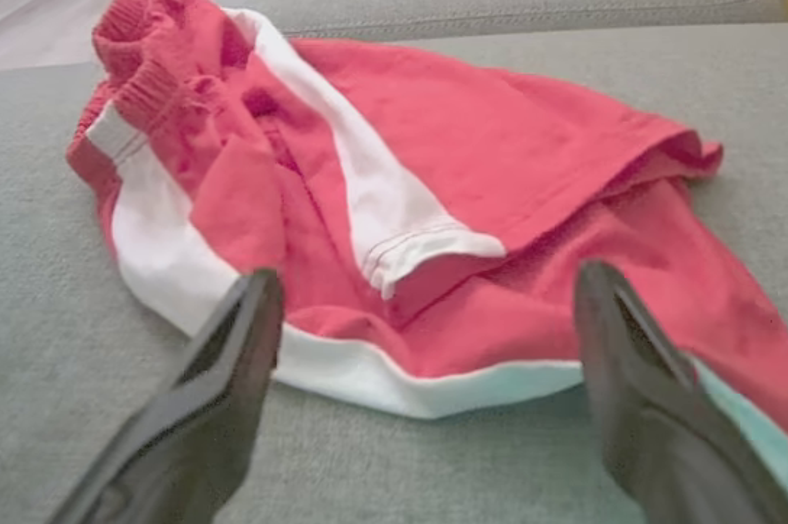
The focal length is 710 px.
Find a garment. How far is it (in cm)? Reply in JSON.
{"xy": [374, 168], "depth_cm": 24.3}
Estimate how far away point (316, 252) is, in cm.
23.1
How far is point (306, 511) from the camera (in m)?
0.18
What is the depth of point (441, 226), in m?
0.22
